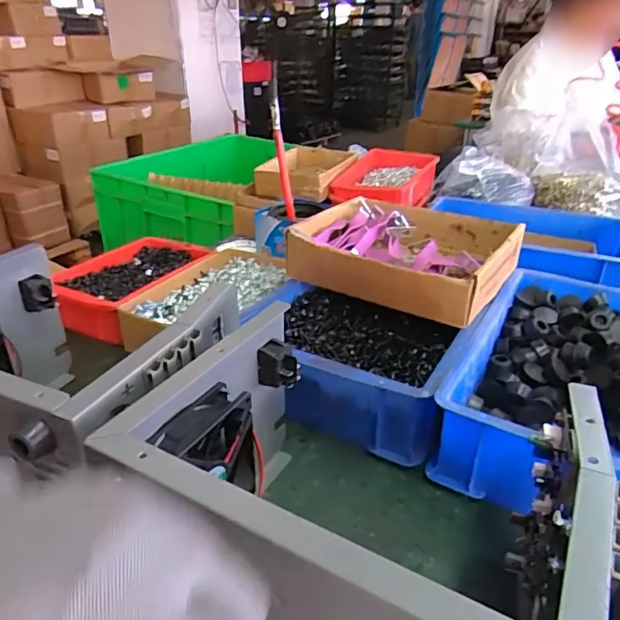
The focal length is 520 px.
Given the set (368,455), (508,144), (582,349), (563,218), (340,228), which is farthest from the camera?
(508,144)

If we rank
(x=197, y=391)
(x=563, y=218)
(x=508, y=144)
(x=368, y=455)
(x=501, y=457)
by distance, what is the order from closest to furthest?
(x=197, y=391) < (x=501, y=457) < (x=368, y=455) < (x=563, y=218) < (x=508, y=144)

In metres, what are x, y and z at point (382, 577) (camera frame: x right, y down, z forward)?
(0.027, 0.101, 0.195)

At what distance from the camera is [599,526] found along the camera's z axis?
8.39 inches

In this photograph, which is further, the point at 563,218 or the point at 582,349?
the point at 563,218

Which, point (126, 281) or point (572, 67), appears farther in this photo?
point (572, 67)

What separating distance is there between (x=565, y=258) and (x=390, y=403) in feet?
1.29

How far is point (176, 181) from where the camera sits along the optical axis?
3.912 ft

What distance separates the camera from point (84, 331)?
2.009ft

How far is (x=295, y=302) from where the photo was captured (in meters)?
0.57

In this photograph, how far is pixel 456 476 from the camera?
1.350ft

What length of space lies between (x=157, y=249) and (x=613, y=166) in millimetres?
785

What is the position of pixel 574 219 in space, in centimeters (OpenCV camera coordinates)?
(42.4, -14.5, 83.4)

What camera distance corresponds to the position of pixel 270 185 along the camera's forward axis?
0.89 meters

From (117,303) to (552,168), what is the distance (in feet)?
2.87

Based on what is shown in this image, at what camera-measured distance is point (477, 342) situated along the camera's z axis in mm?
463

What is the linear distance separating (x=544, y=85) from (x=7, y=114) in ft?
7.67

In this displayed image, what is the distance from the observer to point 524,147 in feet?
3.52

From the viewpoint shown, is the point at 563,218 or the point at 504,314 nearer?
the point at 504,314

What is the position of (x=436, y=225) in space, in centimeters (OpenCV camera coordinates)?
(15.6, -10.3, 63.9)

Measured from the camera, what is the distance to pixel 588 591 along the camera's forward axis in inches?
7.40

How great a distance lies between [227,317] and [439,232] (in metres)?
0.34

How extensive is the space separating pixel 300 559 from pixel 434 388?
230 mm
